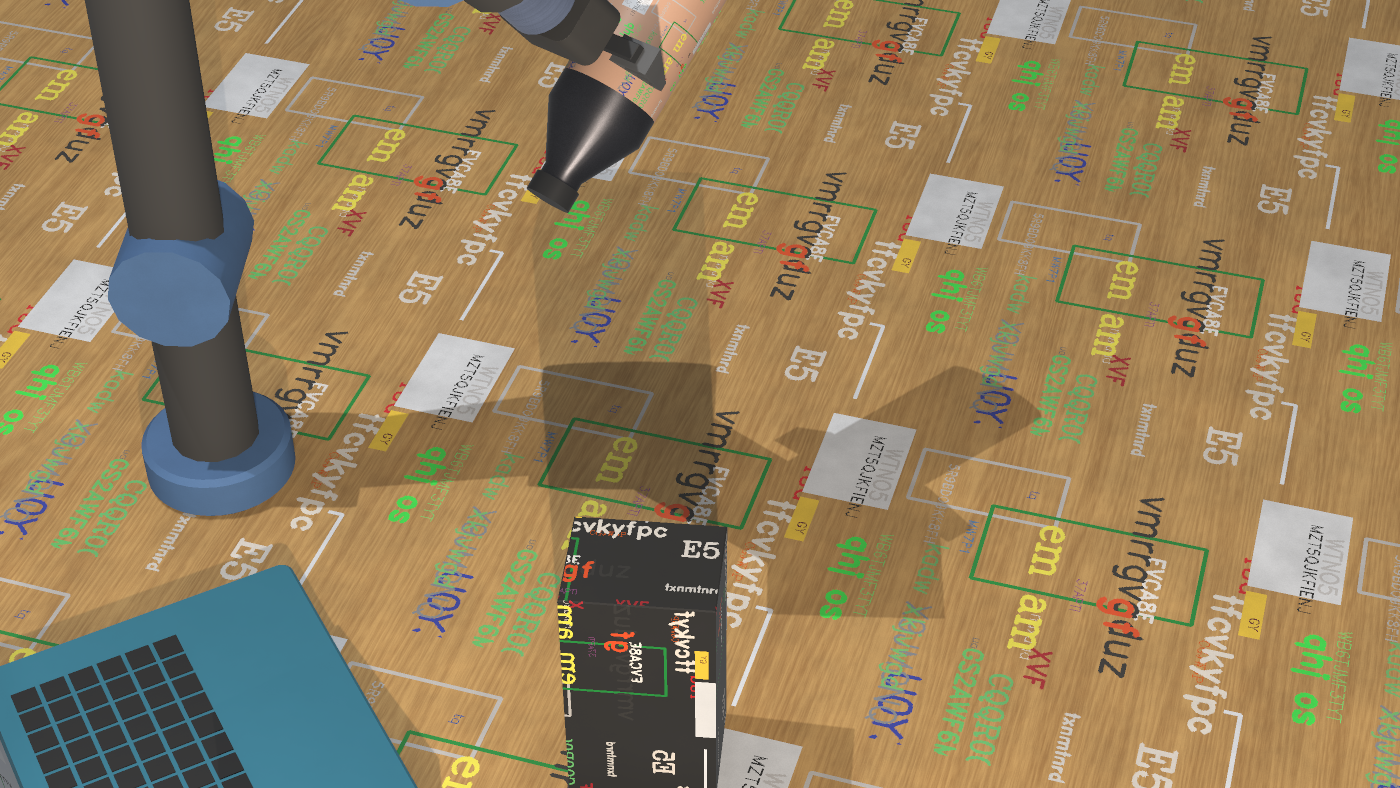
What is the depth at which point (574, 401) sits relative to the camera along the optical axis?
172.5cm

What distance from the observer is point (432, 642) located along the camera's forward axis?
1544 millimetres

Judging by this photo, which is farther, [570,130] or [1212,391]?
[1212,391]

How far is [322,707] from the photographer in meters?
1.486

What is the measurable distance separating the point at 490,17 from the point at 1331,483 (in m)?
0.894

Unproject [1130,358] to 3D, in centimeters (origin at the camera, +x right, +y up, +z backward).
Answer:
(32.7, 2.7, -176.0)

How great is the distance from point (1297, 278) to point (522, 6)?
776 mm

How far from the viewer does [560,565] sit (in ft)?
5.241

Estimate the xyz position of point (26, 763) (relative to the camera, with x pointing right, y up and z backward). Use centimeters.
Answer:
(-42.1, -23.1, -145.2)

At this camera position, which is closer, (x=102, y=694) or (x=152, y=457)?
(x=102, y=694)

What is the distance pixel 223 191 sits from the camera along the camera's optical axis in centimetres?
155.0

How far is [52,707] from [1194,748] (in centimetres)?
72.9

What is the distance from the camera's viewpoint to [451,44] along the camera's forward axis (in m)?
2.091

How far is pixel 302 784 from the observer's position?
4.720ft

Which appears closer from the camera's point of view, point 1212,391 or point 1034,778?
point 1034,778

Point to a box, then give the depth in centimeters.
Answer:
[644, 653], 136.1 centimeters

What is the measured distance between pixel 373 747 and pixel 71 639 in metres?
0.238

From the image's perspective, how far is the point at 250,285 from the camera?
183.1cm
